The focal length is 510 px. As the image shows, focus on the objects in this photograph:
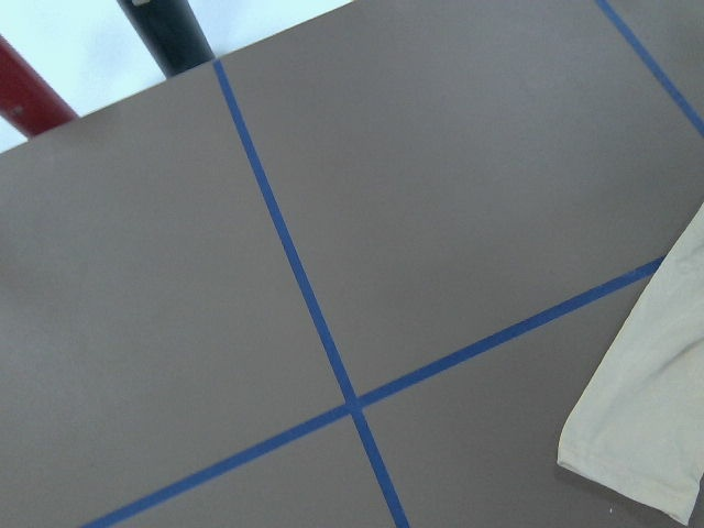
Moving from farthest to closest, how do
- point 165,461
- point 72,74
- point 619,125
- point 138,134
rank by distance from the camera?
1. point 72,74
2. point 138,134
3. point 619,125
4. point 165,461

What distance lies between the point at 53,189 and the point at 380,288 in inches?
14.30

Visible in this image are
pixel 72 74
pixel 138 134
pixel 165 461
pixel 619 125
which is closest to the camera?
pixel 165 461

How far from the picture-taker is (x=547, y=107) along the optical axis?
50.7cm

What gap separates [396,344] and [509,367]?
9.7 cm

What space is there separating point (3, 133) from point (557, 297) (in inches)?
28.48

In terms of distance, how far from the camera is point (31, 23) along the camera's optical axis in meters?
0.767

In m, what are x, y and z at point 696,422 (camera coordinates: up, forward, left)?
(-0.122, 0.398, -0.269)

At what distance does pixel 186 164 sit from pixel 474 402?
1.203 feet

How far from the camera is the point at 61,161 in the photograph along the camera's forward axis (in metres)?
0.550

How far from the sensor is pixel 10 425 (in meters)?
0.460

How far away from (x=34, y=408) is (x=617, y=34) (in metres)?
0.675

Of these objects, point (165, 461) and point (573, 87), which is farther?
point (573, 87)

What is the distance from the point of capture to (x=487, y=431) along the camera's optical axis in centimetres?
41.7

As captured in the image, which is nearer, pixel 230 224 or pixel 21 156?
pixel 230 224

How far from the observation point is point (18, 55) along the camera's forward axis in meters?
0.540

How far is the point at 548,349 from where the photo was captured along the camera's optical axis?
433 millimetres

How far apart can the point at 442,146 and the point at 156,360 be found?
0.339 metres

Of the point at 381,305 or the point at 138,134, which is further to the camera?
the point at 138,134

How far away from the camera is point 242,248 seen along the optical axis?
0.494 m

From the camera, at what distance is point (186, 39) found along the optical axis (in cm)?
60.0

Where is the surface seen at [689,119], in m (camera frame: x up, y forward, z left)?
(0.141, 0.486, -0.322)

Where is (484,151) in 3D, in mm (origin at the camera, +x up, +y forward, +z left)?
(113, 500, -129)
